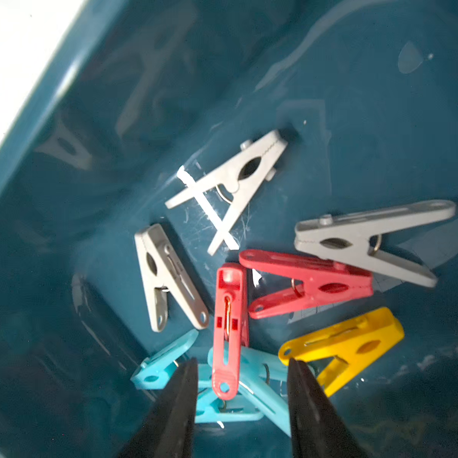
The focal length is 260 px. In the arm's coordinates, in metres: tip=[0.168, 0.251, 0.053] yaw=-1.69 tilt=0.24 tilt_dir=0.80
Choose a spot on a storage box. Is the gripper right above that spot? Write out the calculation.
Storage box: pixel (4, 199)
Where the gripper would land: (258, 320)
Error right in the picture ≈ -0.066 m
Error up in the picture ≈ 0.063 m
Picture right, in the arm's axes = (cos(yaw), sin(yaw)) = (cos(-1.69), sin(-1.69)) = (-0.119, -0.993)
Picture up, in the arm's axes = (-sin(yaw), cos(yaw)) = (0.993, -0.119)
Move = error right × picture right + error up × picture up = -0.066 × (-0.119, -0.993) + 0.063 × (0.993, -0.119) = (0.070, 0.058) m
Target = tip + move = (0.168, 0.251) + (0.070, 0.058) = (0.238, 0.309) m
Length of the move = √(0.070² + 0.058²) = 0.091 m
Lined up (within 0.02 m)? 0.091 ≥ 0.02, so no
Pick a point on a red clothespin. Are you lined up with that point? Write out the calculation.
Red clothespin: pixel (228, 333)
Where the gripper would land: (258, 320)
Error right in the picture ≈ -0.014 m
Error up in the picture ≈ -0.003 m
Picture right, in the arm's axes = (cos(yaw), sin(yaw)) = (cos(-1.69), sin(-1.69)) = (-0.119, -0.993)
Picture up, in the arm's axes = (-sin(yaw), cos(yaw)) = (0.993, -0.119)
Move = error right × picture right + error up × picture up = -0.014 × (-0.119, -0.993) + (-0.003) × (0.993, -0.119) = (-0.001, 0.014) m
Target = tip + move = (0.168, 0.251) + (-0.001, 0.014) = (0.167, 0.265) m
Length of the move = √((-0.001)² + 0.014²) = 0.014 m
Lined up (within 0.02 m)? 0.014 < 0.02, so yes
